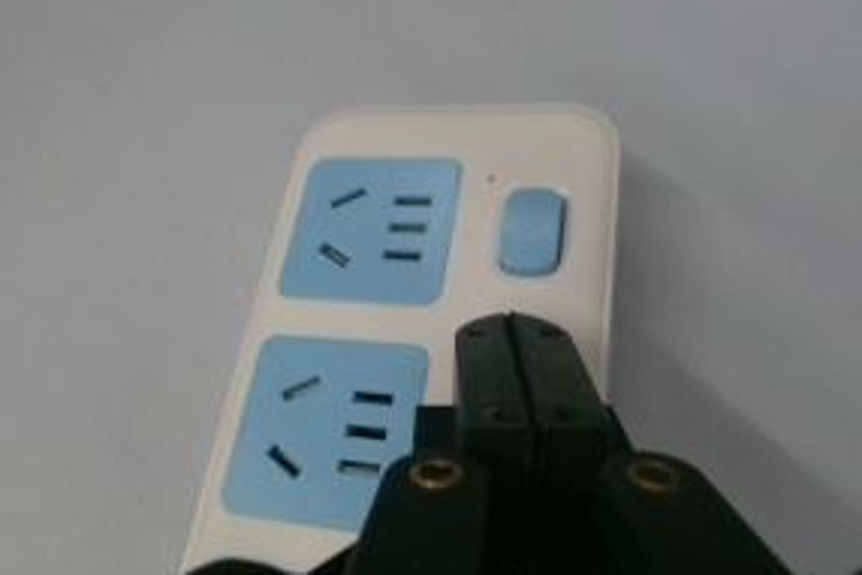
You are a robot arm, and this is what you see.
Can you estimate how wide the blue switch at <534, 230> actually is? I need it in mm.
12 mm
